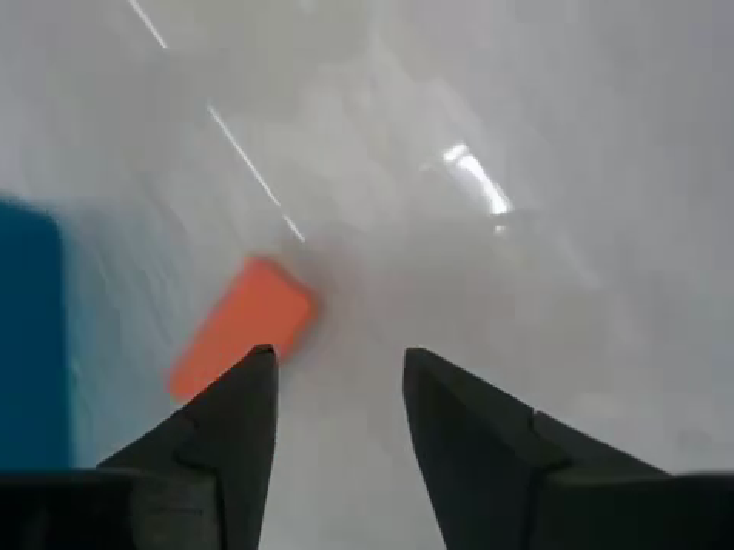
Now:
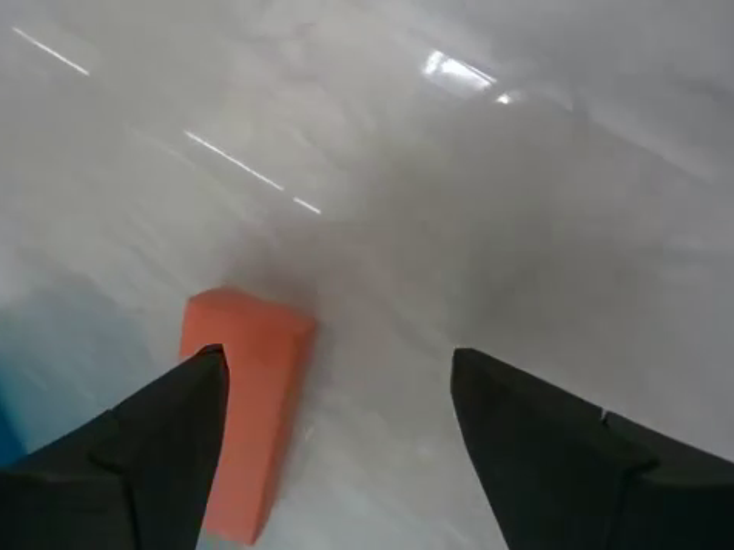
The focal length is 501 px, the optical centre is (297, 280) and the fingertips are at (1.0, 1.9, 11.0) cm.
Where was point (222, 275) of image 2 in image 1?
[272, 245]
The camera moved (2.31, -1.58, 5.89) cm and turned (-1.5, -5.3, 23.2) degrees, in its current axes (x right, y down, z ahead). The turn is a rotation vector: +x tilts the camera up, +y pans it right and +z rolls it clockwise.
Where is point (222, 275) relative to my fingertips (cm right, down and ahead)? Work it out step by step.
Match in image 1: (272, 245)
Lens distortion: small
Corrected for the turn = (272, 245) rotated by (1.5, 5.3, -23.2) degrees = (303, 236)
Shift in x = 303 - 222 = 81 px
Pixels from centre = 303 - 297 = 6 px
Depth = (focal length × move right - pixels from centre × move ahead) / shift = (501 × 2.31 - 6 × 5.89) / 81 = (1157.31 - 35.34) / 81 = 1121.97 / 81 = 13.9 cm
Right of the camera = (x - centre x) × depth / focal length = (222 - 297) × 13.9 / 501 = -2.1 cm
Down from the camera = (y - centre y) × depth / focal length = (275 - 280) × 13.9 / 501 = -0.1 cm
Offset = (right, down, depth) - fingertips = (-2.1, -0.1, 13.9) - (1.0, 1.9, 11.0) = (-3.1, -2.0, 2.9) cm
Between the fingers? no
